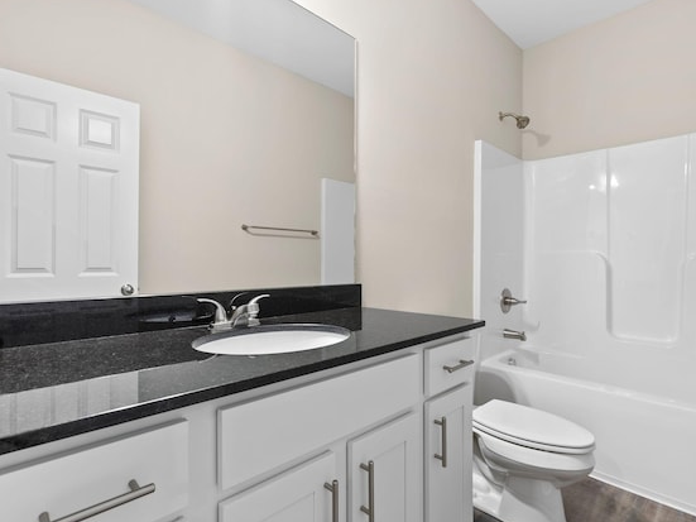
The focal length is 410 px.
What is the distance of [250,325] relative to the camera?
1.22 m

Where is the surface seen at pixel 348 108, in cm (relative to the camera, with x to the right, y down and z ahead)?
(0, -62, 165)

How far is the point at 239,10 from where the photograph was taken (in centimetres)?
132

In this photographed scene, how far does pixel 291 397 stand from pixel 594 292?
241 cm

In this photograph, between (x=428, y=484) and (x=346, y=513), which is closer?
(x=346, y=513)

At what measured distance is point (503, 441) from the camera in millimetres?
1609

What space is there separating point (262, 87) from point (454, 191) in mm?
1202

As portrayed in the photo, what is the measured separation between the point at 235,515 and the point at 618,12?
3255mm

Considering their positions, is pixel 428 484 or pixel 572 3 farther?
pixel 572 3

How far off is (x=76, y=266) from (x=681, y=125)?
2.99 metres

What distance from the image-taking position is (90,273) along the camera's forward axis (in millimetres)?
999

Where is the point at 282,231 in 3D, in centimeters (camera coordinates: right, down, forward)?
(-24, -10, 145)

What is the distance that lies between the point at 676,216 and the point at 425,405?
81.3 inches

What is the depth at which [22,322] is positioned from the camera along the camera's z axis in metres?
0.89

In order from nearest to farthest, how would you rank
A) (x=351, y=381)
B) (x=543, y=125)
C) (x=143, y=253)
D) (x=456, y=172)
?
(x=351, y=381)
(x=143, y=253)
(x=456, y=172)
(x=543, y=125)

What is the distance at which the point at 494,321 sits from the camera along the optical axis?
8.10ft

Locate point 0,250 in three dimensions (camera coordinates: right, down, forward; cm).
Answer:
(-77, -2, 88)

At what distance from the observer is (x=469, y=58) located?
236 centimetres

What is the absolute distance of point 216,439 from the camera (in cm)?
68

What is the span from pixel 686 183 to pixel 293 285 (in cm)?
224

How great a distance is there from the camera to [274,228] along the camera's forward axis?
1431 millimetres

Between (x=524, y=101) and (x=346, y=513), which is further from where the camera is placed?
(x=524, y=101)

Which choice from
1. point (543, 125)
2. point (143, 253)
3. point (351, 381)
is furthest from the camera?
point (543, 125)
